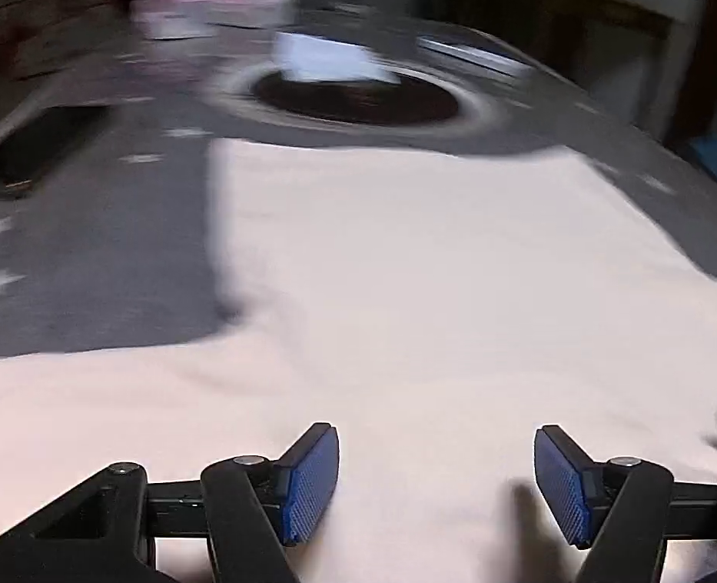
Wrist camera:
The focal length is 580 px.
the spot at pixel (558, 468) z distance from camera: 11.6 cm.
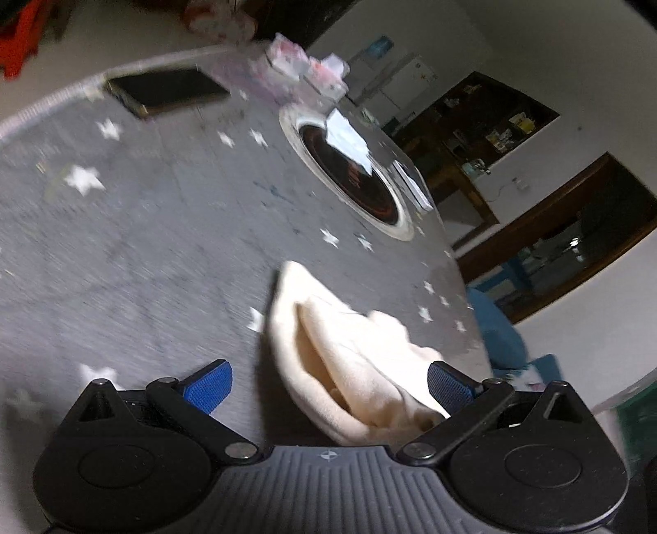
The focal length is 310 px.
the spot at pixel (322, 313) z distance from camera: 18.2 cm.
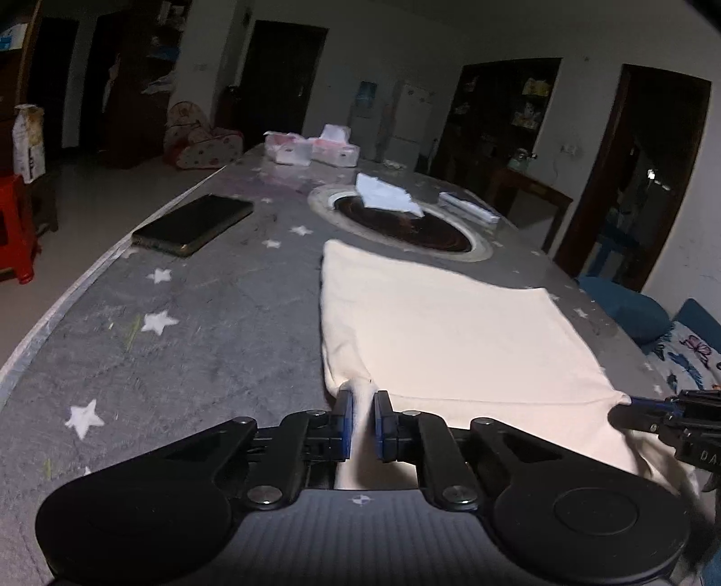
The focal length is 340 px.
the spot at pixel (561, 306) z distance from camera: 41.7 cm.
